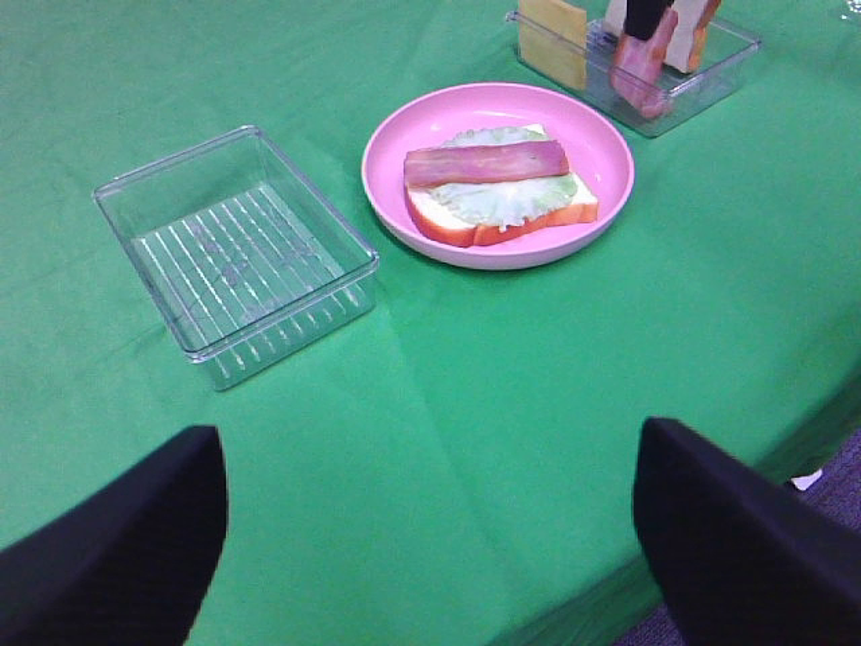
Query: Need to know how long the bacon strip at pixel 509,162 is before moving on.
Result: 12.6 cm
Query: Depth reading at the bread slice at pixel 435,218?
Result: 48.8 cm
